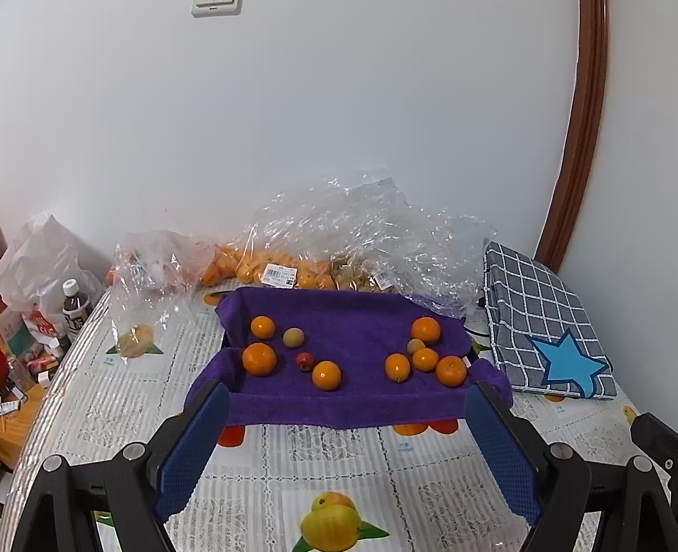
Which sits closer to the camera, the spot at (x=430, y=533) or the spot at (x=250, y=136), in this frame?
the spot at (x=430, y=533)

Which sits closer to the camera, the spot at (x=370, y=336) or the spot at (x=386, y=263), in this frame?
the spot at (x=370, y=336)

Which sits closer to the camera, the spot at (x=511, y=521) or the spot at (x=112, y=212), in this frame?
the spot at (x=511, y=521)

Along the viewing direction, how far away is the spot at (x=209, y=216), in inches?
23.2 inches

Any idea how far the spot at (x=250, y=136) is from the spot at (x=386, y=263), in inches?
13.1 inches

